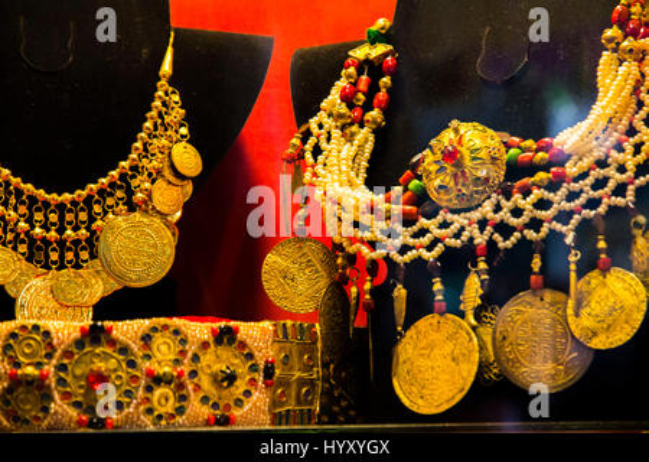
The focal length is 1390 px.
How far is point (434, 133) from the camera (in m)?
0.567
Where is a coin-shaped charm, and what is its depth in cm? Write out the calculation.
Location: (538, 341)
Opposite edges: (515, 296), (563, 389)
Span in pixels = √((563 - 515)² + (389 - 296)²) = 105 px
True span ≈ 3.9 cm
Depth = focal length · true span / span in pixels = 1390 · 3.9 / 105 = 51.6 cm
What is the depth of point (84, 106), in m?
0.591
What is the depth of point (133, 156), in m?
0.589
